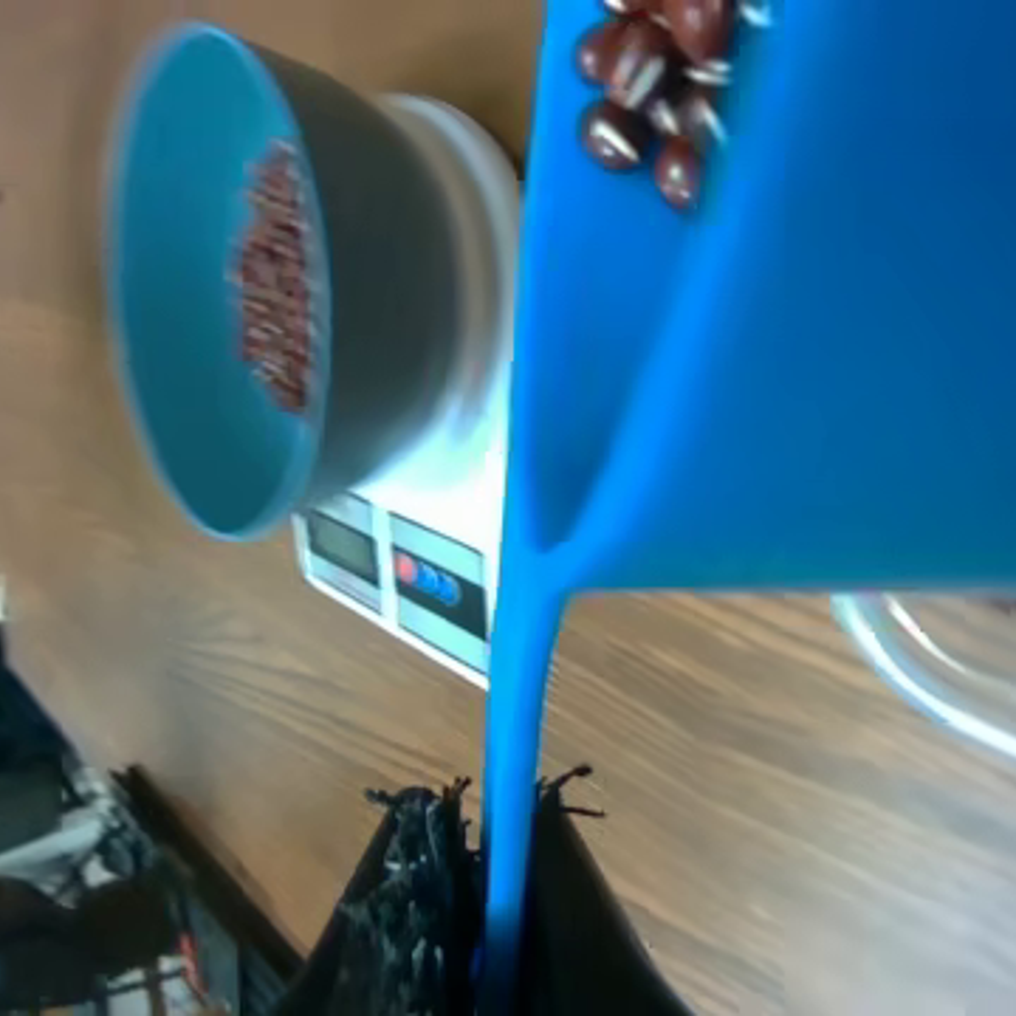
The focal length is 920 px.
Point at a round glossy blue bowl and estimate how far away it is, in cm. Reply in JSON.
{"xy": [252, 461], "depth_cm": 36.9}
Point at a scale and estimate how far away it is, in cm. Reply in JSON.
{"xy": [396, 546], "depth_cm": 39.2}
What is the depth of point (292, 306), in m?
0.355
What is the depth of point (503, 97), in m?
0.336
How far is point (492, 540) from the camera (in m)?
0.340
